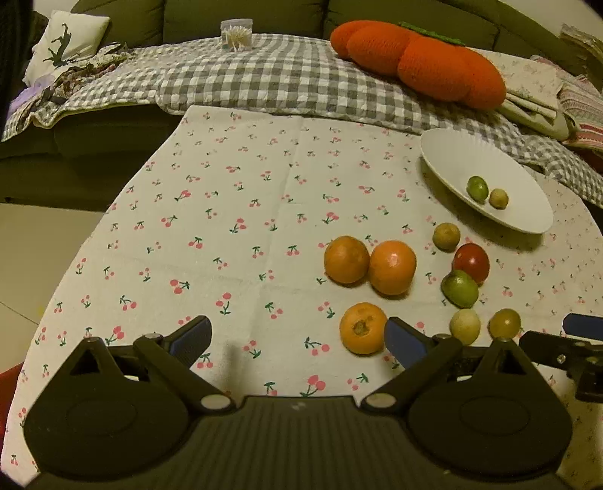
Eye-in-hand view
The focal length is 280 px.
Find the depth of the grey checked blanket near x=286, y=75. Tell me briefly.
Somewhere near 0.383 metres.
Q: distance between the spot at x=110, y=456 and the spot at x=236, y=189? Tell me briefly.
About 0.272 metres, straight-line.
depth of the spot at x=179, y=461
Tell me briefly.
It's roughly 0.039 metres from the lens.
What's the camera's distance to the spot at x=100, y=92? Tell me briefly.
About 0.398 metres from the camera.
